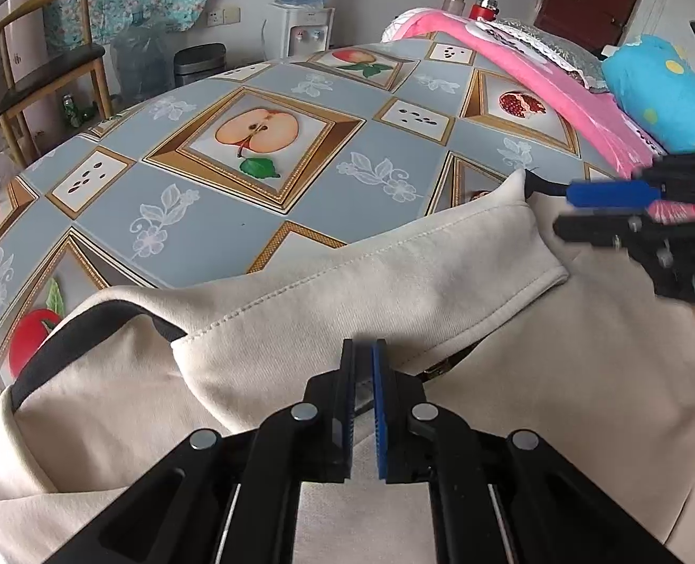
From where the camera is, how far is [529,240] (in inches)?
6.39

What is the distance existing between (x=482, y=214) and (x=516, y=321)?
0.191 feet

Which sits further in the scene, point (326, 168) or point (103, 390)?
point (326, 168)

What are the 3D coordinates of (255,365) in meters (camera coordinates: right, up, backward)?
(-0.032, -0.029, -0.107)

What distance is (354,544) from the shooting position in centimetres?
8.7

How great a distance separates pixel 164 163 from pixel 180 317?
0.160 metres

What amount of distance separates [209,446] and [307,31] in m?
1.748

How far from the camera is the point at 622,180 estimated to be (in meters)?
0.124

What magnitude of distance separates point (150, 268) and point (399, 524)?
0.169 meters

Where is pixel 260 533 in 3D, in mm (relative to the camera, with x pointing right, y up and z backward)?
(-16, -45, -44)

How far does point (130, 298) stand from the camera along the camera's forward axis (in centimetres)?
10.2

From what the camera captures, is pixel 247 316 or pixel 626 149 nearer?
pixel 247 316

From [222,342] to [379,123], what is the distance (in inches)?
9.25

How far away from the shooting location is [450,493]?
5.3cm

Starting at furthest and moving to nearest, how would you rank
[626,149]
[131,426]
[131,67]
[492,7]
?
[131,67], [492,7], [626,149], [131,426]

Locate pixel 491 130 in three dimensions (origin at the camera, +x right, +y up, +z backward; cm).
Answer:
(14.6, 15.5, -28.3)

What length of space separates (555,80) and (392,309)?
541 millimetres

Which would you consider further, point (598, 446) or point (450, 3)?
point (450, 3)

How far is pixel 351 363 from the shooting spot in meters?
0.105

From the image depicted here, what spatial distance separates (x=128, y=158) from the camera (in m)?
0.203

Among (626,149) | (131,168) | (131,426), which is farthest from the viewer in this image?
(626,149)

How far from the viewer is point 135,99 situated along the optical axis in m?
1.094

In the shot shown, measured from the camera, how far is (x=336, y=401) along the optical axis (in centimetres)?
8.8
